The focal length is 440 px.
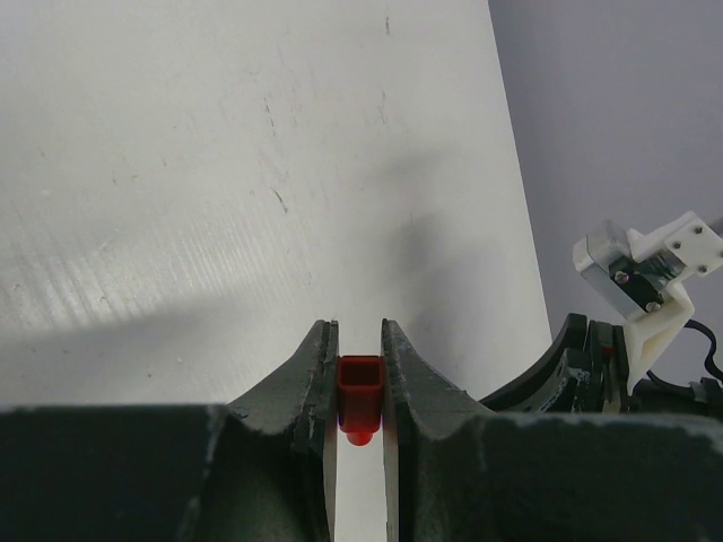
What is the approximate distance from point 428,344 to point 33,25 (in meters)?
0.255

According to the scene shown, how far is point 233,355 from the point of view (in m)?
0.193

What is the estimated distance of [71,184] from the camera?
0.490ft

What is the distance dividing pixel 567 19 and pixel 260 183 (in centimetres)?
35.6

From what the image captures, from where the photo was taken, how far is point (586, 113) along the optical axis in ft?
1.363

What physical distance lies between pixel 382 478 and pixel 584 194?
344 millimetres

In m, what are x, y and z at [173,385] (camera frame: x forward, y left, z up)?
(0.173, 0.074, -0.043)

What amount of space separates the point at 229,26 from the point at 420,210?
0.158m

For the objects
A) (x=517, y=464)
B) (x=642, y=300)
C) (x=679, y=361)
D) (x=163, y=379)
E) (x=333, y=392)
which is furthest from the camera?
(x=679, y=361)

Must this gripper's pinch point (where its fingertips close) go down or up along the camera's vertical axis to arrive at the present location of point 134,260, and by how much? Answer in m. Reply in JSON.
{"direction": "up", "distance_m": 0.024}

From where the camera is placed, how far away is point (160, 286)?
6.72 inches

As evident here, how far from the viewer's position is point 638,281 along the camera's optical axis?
0.196m

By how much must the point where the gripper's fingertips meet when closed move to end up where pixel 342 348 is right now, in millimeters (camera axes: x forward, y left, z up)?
(92, 11, -22)

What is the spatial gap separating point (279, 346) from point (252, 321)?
0.019m

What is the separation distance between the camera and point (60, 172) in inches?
5.79

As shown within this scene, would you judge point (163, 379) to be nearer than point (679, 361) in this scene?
Yes

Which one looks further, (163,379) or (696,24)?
(696,24)

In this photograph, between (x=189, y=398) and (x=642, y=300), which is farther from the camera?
(x=642, y=300)

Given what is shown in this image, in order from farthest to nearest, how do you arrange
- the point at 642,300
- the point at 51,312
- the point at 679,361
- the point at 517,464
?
the point at 679,361 > the point at 642,300 > the point at 51,312 > the point at 517,464

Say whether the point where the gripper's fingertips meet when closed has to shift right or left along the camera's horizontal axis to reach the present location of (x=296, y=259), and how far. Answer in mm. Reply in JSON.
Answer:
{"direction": "left", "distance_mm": 33}

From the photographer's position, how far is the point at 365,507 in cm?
25.1

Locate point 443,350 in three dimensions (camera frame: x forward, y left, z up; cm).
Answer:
(31.5, -5.8, -5.3)

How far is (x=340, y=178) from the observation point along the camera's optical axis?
24.4cm

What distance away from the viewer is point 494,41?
39.1 cm

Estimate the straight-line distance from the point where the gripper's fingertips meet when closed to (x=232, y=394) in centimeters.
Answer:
7.8

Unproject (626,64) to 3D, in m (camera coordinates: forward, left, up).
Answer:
(0.383, -0.231, 0.184)

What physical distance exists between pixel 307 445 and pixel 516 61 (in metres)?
0.463
